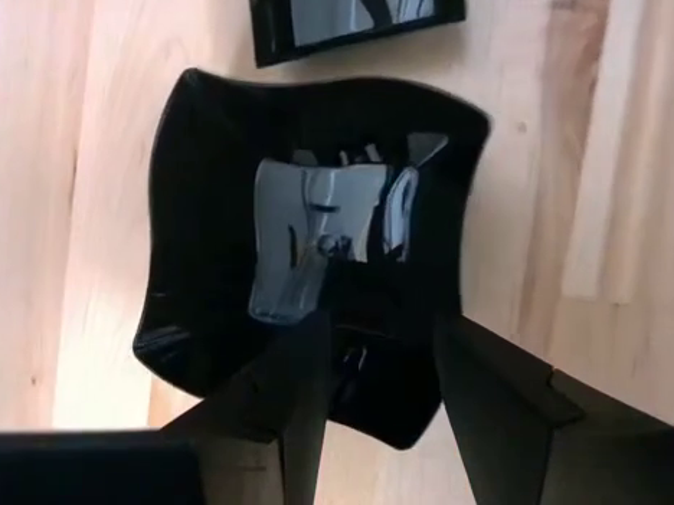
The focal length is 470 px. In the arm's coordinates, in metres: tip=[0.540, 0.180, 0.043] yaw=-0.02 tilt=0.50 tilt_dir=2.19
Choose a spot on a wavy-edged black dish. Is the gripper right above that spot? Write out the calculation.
Wavy-edged black dish: pixel (238, 124)
Going straight down, the gripper lands at: (415, 310)
Offset right in the image ≈ -0.045 m
Offset up in the image ≈ 0.054 m
Image right, in the arm's axes = (cos(yaw), sin(yaw)) = (cos(-0.02), sin(-0.02)) = (1.000, -0.020)
Image up, in the arm's axes = (-sin(yaw), cos(yaw)) = (0.020, 1.000)
Move = offset right × image right + offset up × image up = -0.045 × (1.000, -0.020) + 0.054 × (0.020, 1.000) = (-0.044, 0.055) m
Target = tip + move = (0.540, 0.180) + (-0.044, 0.055) = (0.496, 0.235) m
Length of the move = √((-0.044)² + 0.055²) = 0.070 m
Lined up (within 0.02 m)? 0.070 ≥ 0.02, so no
